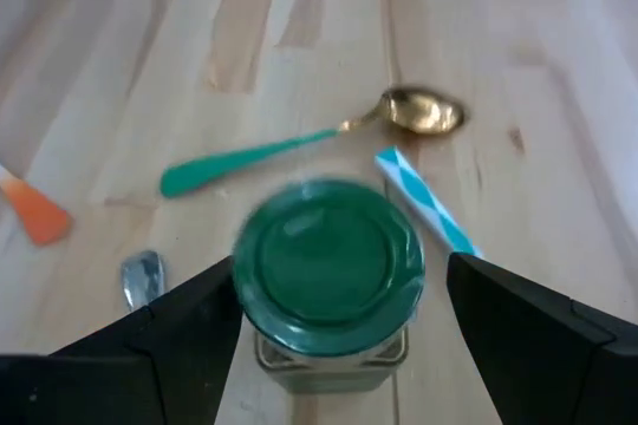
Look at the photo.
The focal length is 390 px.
Gripper-to-green-lidded jar located at (327, 273) alignment offset, please.
Answer: left by 0.3 inches / up by 0.5 inches
Which direction and how far sideways to align the fingertips with the orange-handled spoon located at (46, 220)?
A) left by 6.6 inches
B) right by 6.6 inches
Answer: A) left by 6.6 inches
How far forward must the end effector still travel before its fingertips draw level with the orange-handled spoon located at (46, 220)?
A) 4.2 inches
B) 1.9 inches
Answer: A) 4.2 inches
